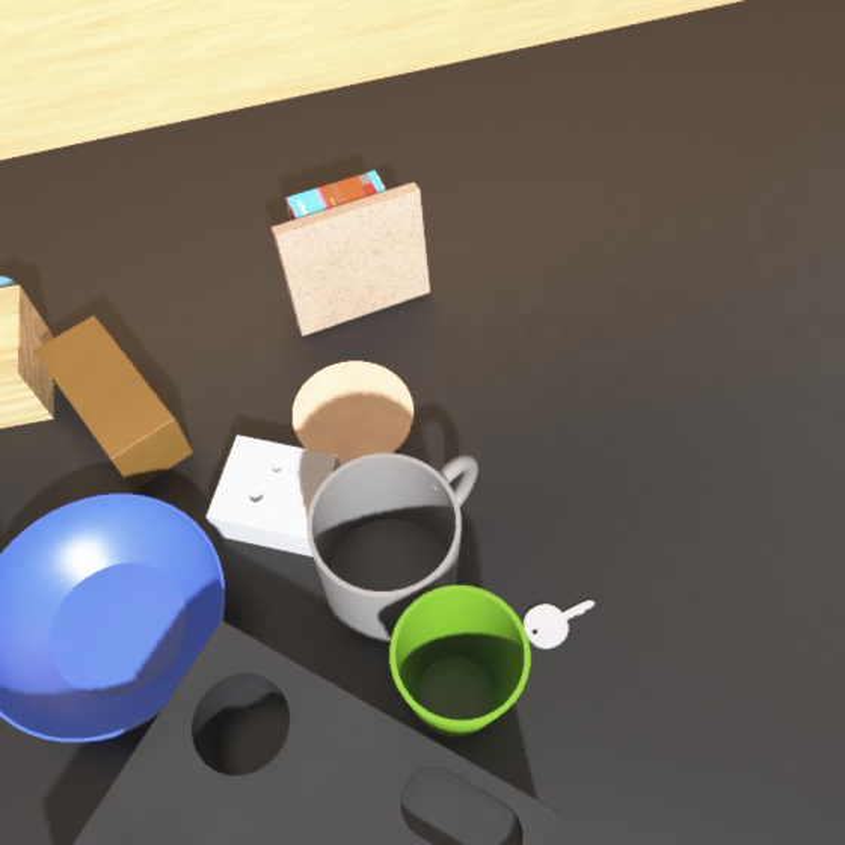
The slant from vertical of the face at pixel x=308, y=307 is 12°.
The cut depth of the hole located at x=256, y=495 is 0.7 centimetres.
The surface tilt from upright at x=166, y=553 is 51°.
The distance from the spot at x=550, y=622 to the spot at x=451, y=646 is 7.0 centimetres.
